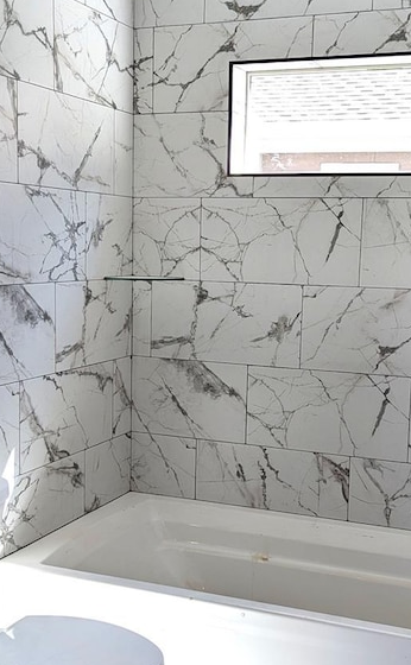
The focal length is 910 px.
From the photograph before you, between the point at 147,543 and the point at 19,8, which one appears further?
the point at 147,543

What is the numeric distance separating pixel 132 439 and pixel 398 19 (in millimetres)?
1966

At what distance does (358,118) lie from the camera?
11.5 feet

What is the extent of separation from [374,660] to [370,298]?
4.64 ft

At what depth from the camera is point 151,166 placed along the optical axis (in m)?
3.75

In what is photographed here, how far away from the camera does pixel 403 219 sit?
338 centimetres

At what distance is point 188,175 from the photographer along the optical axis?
3.69m

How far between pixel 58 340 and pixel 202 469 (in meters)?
0.89

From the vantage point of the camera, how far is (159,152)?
3735 millimetres

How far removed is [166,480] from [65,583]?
40.2 inches

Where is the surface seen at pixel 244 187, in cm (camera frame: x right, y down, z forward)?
(15, -57, 360)

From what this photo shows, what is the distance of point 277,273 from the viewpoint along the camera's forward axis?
11.7 ft

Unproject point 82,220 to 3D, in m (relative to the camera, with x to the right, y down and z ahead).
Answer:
(-0.46, -0.42, 3.38)

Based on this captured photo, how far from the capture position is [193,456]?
3.77 metres

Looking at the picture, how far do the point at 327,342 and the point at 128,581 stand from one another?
1.23 m

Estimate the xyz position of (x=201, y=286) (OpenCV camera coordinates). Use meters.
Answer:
(-0.02, -0.19, 3.70)

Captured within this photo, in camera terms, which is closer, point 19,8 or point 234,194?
point 19,8

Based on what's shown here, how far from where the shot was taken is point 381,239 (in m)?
3.42

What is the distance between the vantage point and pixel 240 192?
3.60m

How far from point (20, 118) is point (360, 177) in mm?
1271
